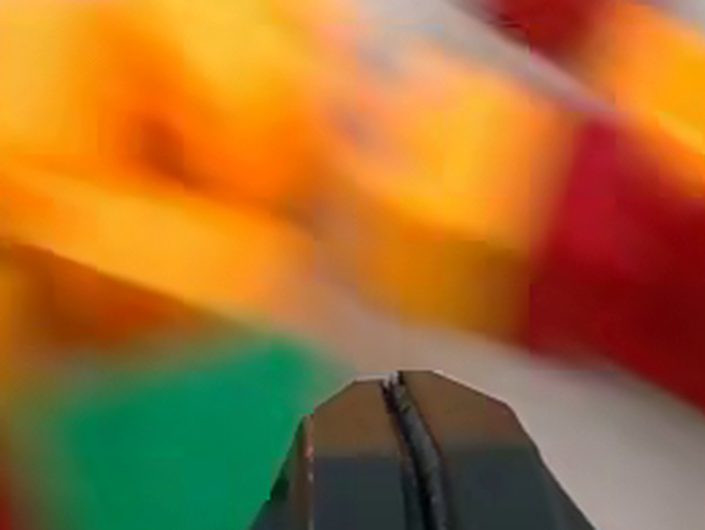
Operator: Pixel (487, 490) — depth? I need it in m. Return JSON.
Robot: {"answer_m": 0.071}
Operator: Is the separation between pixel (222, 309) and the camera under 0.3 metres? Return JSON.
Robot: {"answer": true}
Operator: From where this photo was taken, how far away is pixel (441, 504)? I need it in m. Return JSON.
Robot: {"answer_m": 0.070}
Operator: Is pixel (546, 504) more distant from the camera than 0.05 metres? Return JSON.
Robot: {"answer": true}
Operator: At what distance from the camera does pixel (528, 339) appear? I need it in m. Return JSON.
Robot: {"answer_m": 0.181}
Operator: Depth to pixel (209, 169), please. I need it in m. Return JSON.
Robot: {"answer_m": 0.182}
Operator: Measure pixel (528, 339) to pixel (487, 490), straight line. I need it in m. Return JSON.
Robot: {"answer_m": 0.111}
